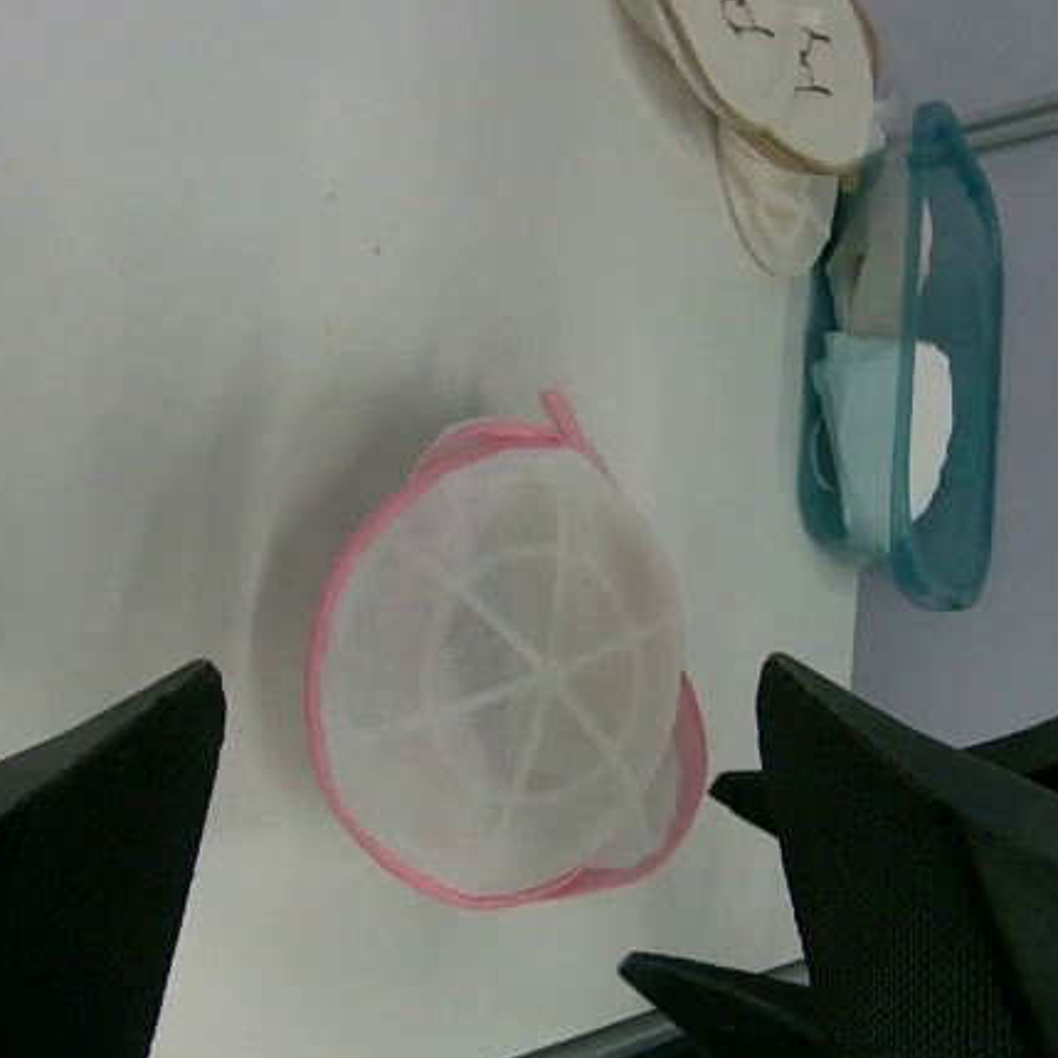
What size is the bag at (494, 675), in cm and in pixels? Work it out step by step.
Actual span: about 17.5 cm
Edges: (452, 426), (532, 900)
Span in the image = sqrt((532 - 452)^2 + (900 - 426)^2) = 481 px
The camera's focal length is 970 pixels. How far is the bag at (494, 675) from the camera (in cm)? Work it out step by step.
Depth = focal length * actual span / span in the image = 970 * 17.5 / 481 = 35.3 cm
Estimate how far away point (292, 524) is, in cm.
36.0
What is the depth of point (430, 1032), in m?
0.419
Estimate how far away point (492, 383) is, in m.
0.445
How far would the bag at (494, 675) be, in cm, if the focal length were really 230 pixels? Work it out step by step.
Depth = focal length * actual span / span in the image = 230 * 17.5 / 481 = 8.4 cm
